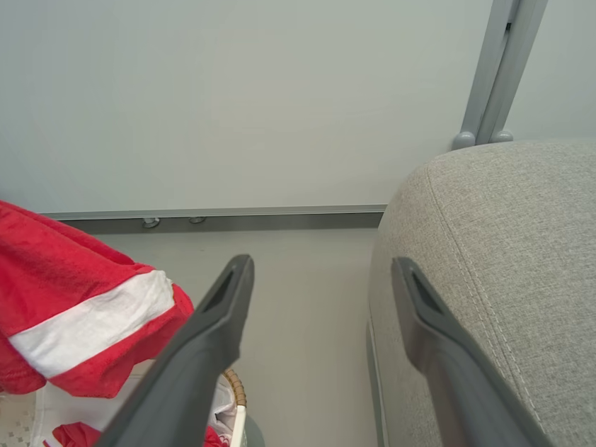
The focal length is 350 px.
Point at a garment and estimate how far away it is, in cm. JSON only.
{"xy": [22, 307], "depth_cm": 22.3}
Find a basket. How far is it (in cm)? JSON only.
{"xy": [0, 446], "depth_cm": 36.6}
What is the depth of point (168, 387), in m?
0.07
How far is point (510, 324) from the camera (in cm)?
21.1
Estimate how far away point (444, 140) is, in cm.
62.7
